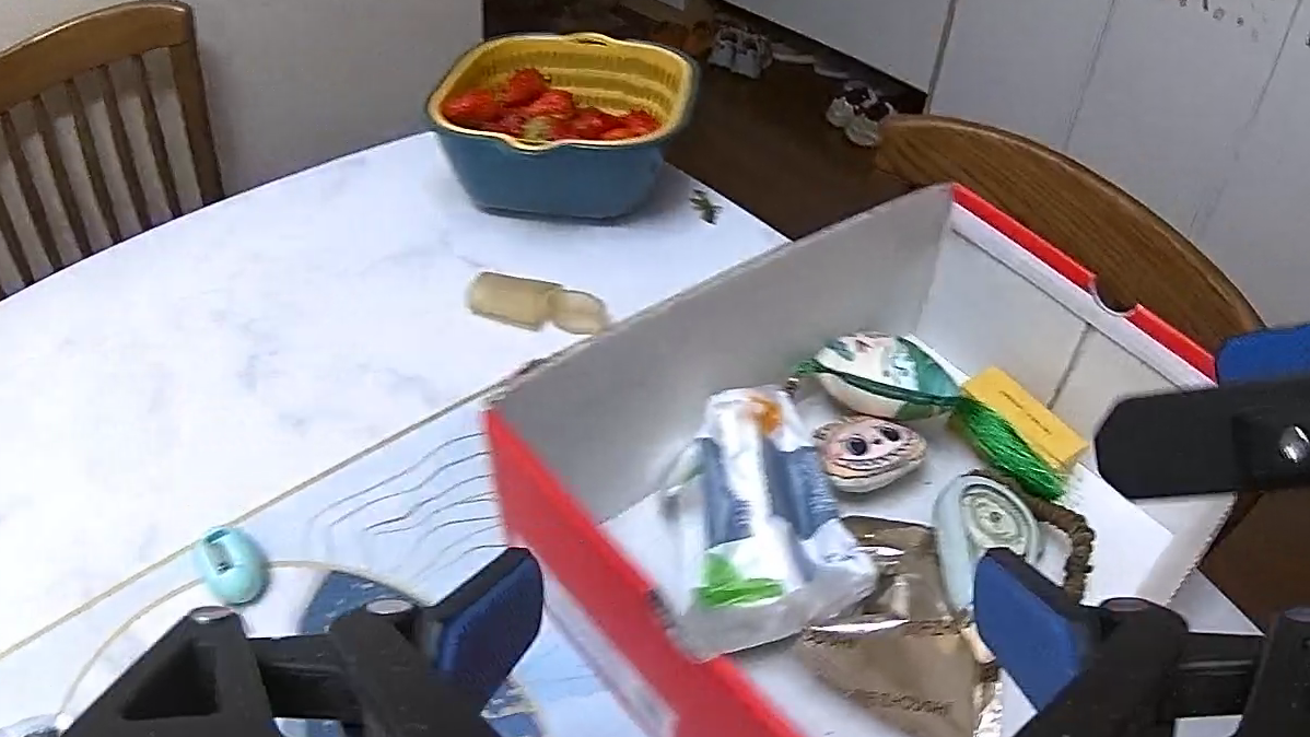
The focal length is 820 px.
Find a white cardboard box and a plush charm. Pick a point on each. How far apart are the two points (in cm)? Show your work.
White cardboard box: at (589, 432), depth ≈ 32.8 cm
Plush charm: at (863, 453), depth ≈ 38.5 cm
Difference across the image ≈ 11.9 cm
Depth difference = 38.5 − 32.8 = 5.7 cm
Total distance = √(difference across the image² + depth difference²) = √(11.9² + 5.7²) = 13.2 cm
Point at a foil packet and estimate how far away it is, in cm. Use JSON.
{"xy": [899, 655], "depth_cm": 30.5}
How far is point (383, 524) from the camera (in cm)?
35.5
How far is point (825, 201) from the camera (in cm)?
203.7
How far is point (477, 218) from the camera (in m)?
0.536
